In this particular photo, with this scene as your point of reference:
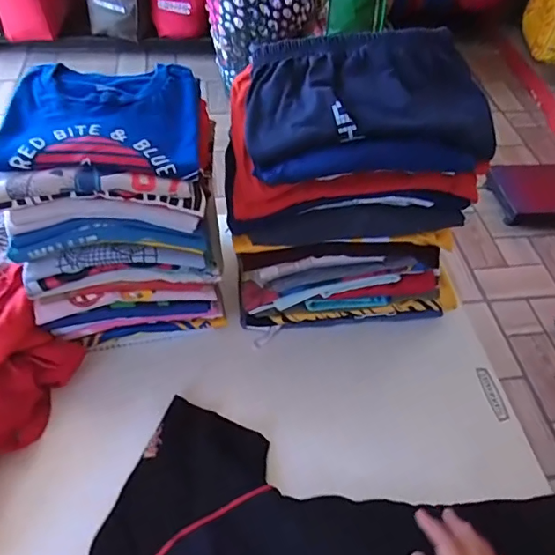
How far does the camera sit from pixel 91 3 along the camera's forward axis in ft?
7.957

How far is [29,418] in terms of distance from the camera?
558mm

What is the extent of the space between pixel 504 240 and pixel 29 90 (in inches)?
71.16

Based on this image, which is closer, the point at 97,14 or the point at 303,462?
the point at 303,462

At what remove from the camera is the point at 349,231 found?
1.836ft

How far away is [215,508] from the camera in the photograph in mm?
536

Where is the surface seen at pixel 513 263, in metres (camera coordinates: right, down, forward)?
(0.895, -0.052, 1.871)

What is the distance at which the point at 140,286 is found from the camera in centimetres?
57.6

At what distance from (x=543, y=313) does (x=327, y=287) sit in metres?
1.339

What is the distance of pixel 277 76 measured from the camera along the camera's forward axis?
1.703ft

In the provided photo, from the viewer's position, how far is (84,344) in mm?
624

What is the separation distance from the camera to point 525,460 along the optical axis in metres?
0.606

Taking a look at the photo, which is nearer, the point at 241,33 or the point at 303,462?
the point at 303,462

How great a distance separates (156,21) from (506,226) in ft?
6.355

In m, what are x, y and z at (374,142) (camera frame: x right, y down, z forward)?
(0.095, -0.132, 0.484)

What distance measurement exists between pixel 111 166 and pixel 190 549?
1.252ft

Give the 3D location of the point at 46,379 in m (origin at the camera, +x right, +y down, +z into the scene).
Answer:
(-0.269, 0.119, 0.577)

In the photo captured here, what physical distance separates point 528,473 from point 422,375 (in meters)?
0.170

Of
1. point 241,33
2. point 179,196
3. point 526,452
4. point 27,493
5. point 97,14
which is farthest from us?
point 97,14

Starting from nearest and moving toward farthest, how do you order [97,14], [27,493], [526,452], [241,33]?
1. [27,493]
2. [526,452]
3. [241,33]
4. [97,14]

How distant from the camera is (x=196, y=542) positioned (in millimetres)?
495

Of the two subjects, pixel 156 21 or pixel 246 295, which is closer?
pixel 246 295

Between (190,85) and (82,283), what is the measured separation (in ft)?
0.812
